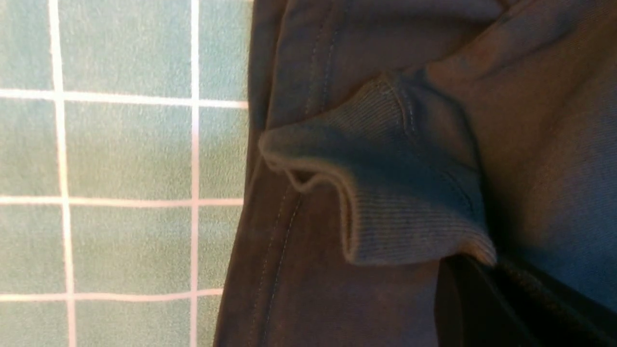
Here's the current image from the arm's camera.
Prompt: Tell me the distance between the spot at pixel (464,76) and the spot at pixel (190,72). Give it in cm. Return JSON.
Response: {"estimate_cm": 9.9}

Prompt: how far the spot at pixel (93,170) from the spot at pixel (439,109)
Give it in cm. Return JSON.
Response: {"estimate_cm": 12.9}

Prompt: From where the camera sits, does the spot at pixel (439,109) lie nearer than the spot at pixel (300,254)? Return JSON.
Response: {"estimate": true}

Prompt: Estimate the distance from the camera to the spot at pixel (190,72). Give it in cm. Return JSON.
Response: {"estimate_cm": 16.1}

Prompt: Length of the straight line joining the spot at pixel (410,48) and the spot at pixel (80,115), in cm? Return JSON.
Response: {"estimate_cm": 12.4}

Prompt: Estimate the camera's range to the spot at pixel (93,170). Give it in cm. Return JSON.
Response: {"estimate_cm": 16.3}

